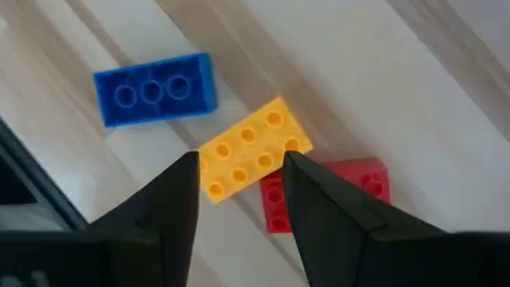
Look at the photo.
Before the grasp: does the blue block at pixel (161, 91) fit within a 1 cm grip aperture?
A: Yes B: No
=> B
What's the span of the blue block at pixel (161, 91) along its longest direction?
A: 12.2 cm B: 6.4 cm
=> B
Find the distance between the blue block at pixel (161, 91) and the camera.
A: 18.0 cm B: 86.9 cm C: 39.6 cm D: 8.2 cm
=> A
